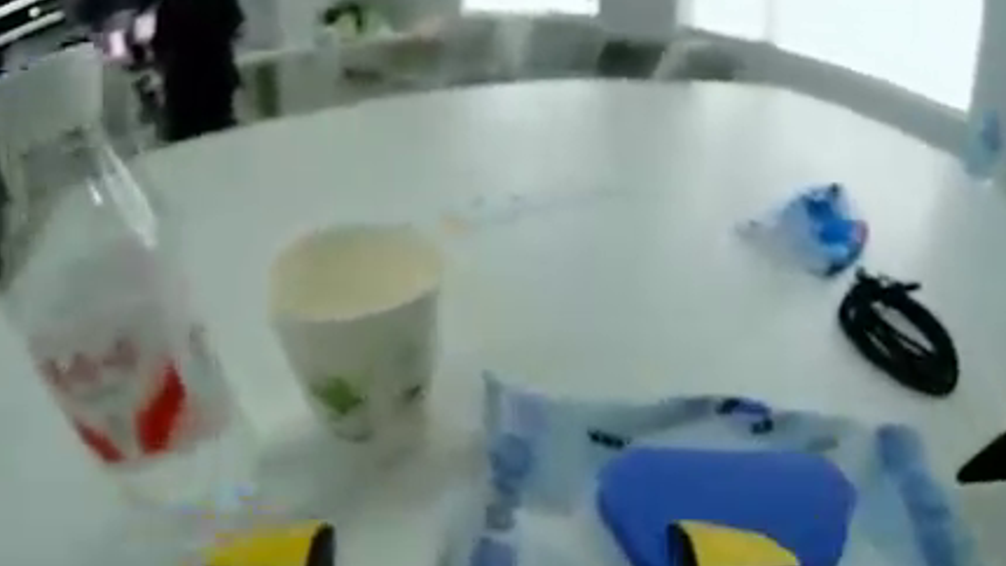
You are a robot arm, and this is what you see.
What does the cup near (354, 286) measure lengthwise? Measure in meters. My estimate is 0.086 meters.
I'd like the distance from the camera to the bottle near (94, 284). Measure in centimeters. 9.3 centimeters or so.
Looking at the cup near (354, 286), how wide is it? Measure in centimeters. 5.4 centimeters or so.
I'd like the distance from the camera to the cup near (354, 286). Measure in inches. It's about 6.8 inches away.
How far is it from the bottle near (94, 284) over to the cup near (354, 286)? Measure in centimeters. 9.4 centimeters or so.
